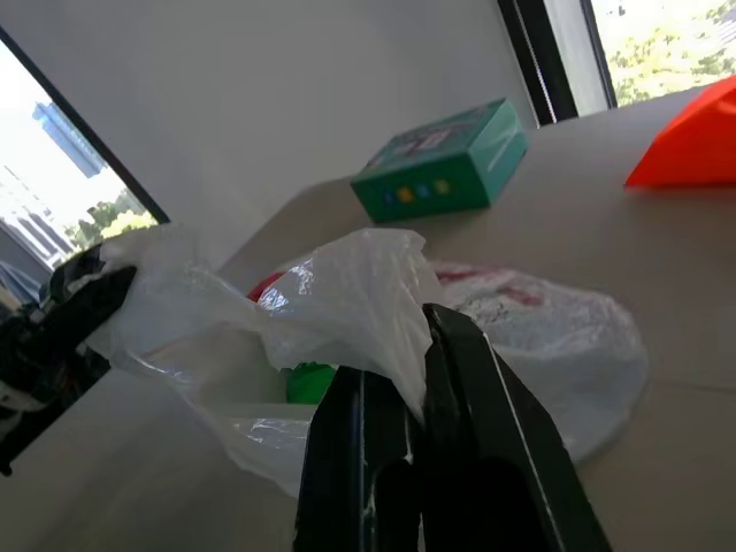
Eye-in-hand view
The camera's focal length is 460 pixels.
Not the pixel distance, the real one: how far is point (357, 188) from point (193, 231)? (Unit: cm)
about 31.0 centimetres
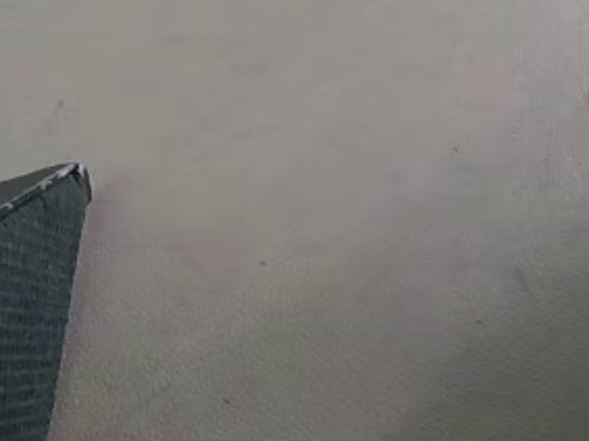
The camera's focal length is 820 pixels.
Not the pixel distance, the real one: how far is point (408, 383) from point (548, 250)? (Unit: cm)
about 2.7 centimetres
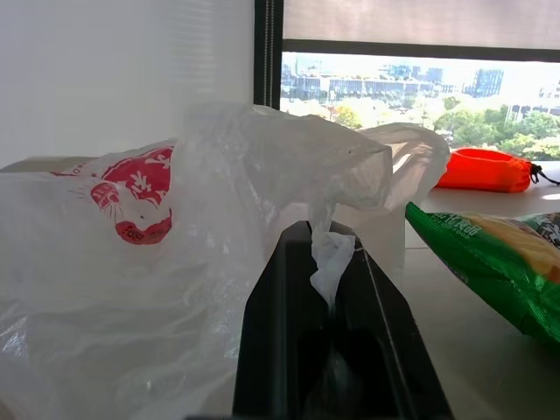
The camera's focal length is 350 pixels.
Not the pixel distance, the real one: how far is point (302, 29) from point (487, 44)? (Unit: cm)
about 46.9 centimetres
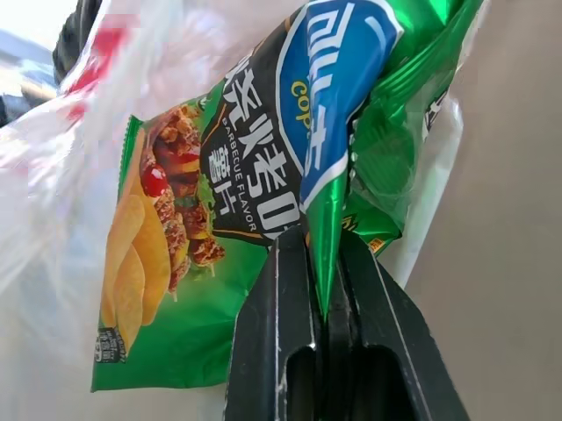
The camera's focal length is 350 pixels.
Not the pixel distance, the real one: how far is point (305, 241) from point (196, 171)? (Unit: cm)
about 5.9 centimetres
